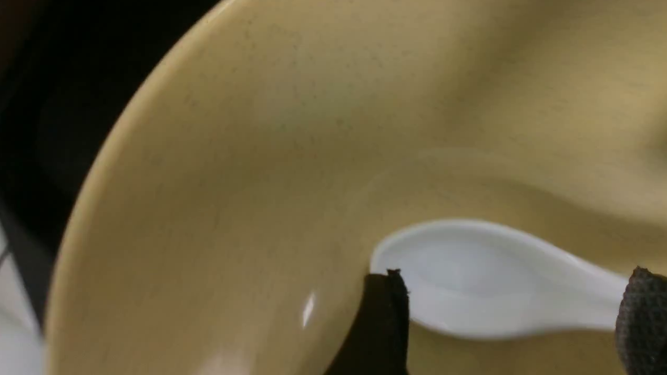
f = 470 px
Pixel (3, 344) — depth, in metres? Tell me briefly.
Relative to the camera, pixel (3, 344) sits at a depth of 0.214m.

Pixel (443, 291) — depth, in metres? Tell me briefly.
Relative to the camera, pixel (443, 291) sits at a depth of 0.179m.

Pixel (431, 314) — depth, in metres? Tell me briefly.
Relative to the camera, pixel (431, 314) sits at a depth of 0.178m.

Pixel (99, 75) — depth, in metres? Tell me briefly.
Relative to the camera, pixel (99, 75) sits at a depth of 0.192m.

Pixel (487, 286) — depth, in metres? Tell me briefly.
Relative to the camera, pixel (487, 286) sits at a depth of 0.178m.

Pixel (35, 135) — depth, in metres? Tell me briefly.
Relative to the camera, pixel (35, 135) sits at a depth of 0.197m.

